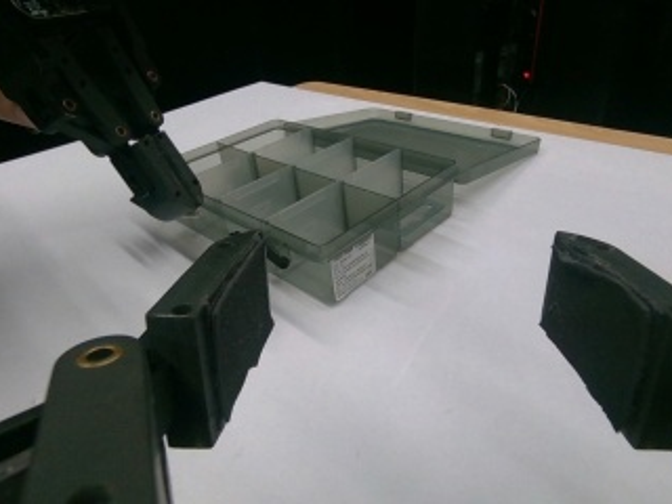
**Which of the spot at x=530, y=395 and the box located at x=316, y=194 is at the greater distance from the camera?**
The box located at x=316, y=194

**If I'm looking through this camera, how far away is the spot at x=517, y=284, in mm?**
Approx. 255mm

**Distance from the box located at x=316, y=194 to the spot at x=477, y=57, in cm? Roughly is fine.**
Approx. 160cm

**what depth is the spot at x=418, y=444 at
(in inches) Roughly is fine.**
Approx. 7in

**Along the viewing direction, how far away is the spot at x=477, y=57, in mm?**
Approx. 1630mm

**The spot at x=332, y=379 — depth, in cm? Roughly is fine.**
Approx. 22cm

